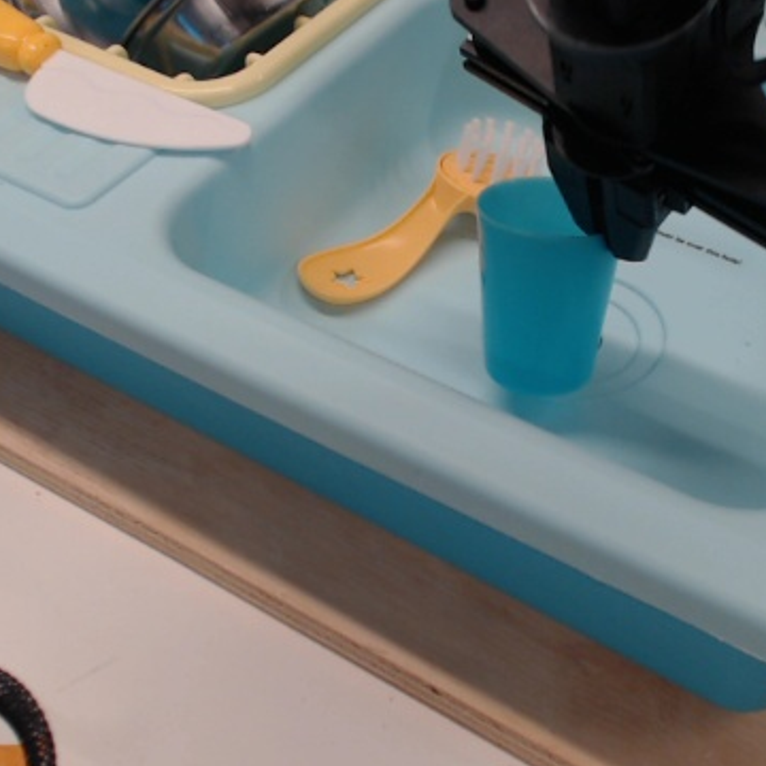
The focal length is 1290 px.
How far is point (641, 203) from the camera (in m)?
0.313
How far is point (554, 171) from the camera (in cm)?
33.6
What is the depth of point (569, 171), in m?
0.328
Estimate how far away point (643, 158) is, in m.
0.306
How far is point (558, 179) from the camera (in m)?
0.340
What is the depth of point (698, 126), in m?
0.291
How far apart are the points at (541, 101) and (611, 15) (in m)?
0.067
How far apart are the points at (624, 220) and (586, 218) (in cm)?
2.3
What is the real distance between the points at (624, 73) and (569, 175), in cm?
6.2
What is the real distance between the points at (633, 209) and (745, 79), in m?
0.044
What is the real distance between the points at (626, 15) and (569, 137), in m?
0.068
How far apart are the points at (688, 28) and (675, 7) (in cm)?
0.5
